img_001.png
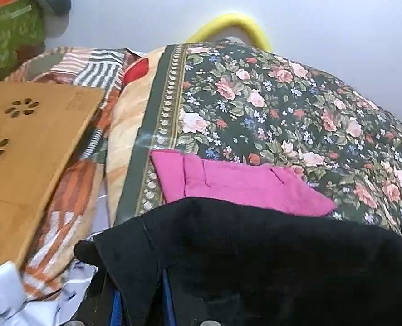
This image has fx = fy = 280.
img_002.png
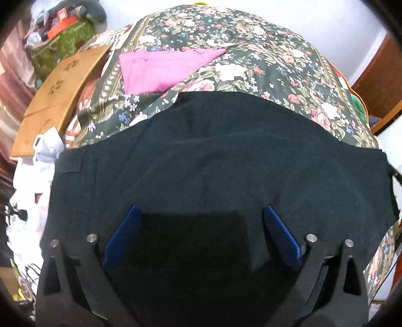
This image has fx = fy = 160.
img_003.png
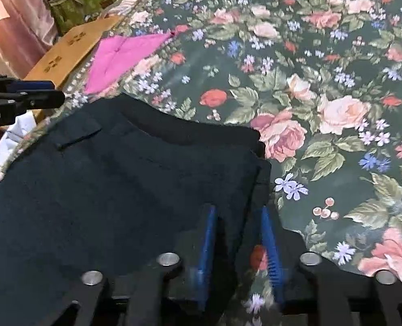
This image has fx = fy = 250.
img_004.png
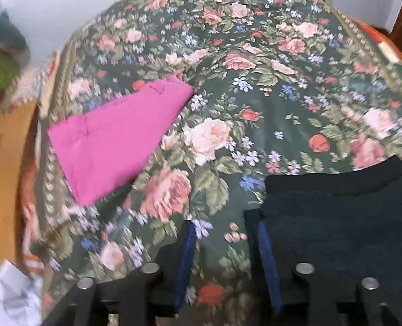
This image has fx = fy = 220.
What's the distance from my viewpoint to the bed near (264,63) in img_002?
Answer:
246 millimeters or so.
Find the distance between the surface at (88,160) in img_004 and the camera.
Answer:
308 millimeters or so.
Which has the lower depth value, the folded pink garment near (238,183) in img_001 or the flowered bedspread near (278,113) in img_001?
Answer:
That's the folded pink garment.
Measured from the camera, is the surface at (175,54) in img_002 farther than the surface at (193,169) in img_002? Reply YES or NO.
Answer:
YES
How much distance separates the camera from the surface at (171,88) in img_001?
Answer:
546 millimeters, roughly.
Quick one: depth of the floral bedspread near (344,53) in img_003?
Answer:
The floral bedspread near (344,53) in img_003 sits about 277 millimeters away.
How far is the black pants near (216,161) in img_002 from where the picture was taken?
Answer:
Its depth is about 132 millimeters.
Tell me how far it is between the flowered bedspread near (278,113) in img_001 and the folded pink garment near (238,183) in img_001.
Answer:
It comes to 241 millimeters.
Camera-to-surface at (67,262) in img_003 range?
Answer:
Roughly 141 millimeters.
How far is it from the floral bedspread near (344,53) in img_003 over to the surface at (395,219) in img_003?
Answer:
Close to 250 millimeters.
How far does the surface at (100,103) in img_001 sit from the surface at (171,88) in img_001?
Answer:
My estimate is 159 millimeters.
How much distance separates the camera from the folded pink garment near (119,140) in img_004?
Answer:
Somewhere near 323 millimeters.
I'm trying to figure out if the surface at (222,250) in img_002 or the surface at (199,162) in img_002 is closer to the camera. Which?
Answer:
It looks like the surface at (222,250) in img_002 is nearer.
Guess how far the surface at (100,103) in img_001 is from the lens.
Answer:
About 572 millimeters.
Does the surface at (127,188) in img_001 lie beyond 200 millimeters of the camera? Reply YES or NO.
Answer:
YES
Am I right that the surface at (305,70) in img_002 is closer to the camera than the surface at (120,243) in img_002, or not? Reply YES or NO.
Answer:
NO
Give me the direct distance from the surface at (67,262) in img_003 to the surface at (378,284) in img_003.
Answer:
Somewhere around 169 millimeters.
